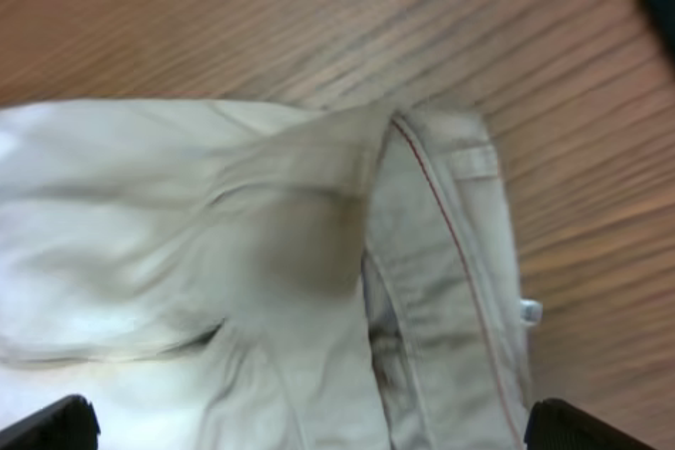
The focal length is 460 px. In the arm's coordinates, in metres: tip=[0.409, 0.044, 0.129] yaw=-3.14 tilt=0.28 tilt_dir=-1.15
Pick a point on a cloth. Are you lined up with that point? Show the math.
Cloth: at (225, 264)
Spot straight below the gripper: (343, 280)
Gap right in the picture ~ -0.056 m
Gap up in the picture ~ 0.007 m
Picture right, in the arm's axes = (cos(yaw), sin(yaw)) = (cos(-3.14), sin(-3.14)) = (-1.000, -0.002)
Picture up, in the arm's axes = (-sin(yaw), cos(yaw)) = (0.002, -1.000)
Move = gap right * picture right + gap up * picture up = -0.056 * (-1.000, -0.002) + 0.007 * (0.002, -1.000) = (0.056, -0.007) m
Goal = tip + move = (0.409, 0.044) + (0.056, -0.007) = (0.465, 0.037) m
Distance to move = sqrt(0.056**2 + (-0.007)**2) = 0.056 m
Lined up (within 0.02 m)? 0.056 >= 0.02, so no
